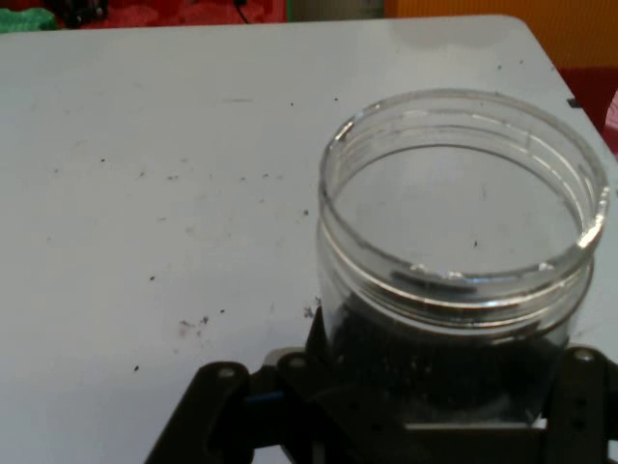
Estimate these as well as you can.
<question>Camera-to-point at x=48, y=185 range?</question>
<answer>0.455 meters</answer>
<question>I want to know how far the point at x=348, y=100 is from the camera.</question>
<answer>0.535 meters</answer>
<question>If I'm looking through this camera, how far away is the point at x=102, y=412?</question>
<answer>0.308 meters</answer>
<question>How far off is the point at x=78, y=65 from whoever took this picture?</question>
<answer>0.605 meters</answer>
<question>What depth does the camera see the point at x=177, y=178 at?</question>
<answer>0.456 meters</answer>
